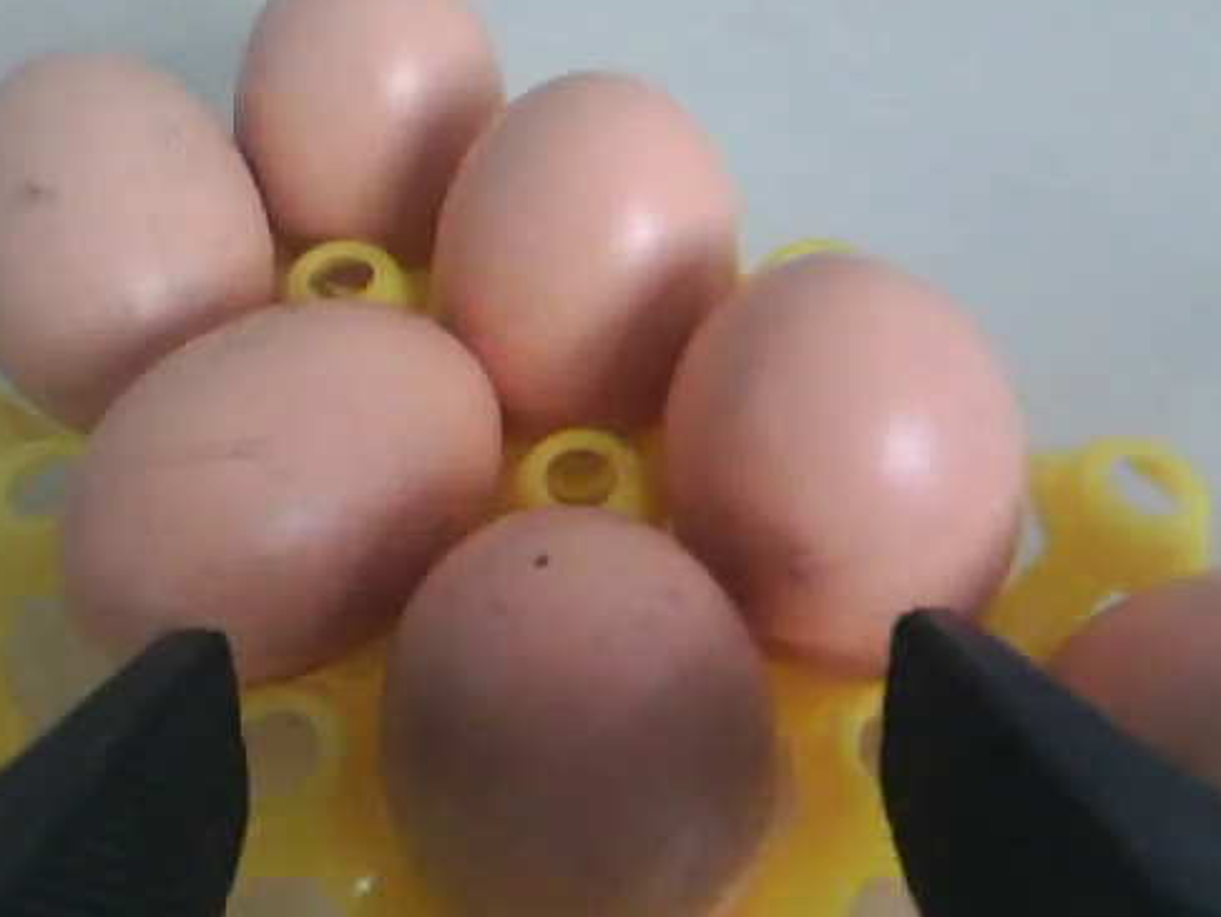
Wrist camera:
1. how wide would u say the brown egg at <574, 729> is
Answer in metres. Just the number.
0.042
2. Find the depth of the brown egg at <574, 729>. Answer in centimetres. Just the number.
11.3
